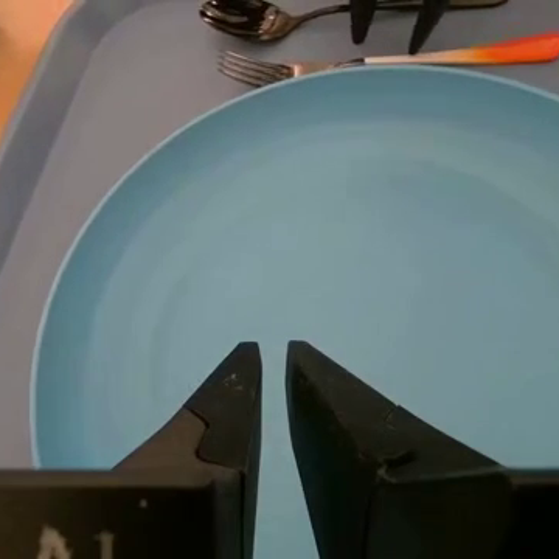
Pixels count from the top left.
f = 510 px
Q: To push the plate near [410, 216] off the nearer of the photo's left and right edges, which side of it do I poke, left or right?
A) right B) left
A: B)
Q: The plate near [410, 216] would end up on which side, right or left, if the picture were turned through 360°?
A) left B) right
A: B)
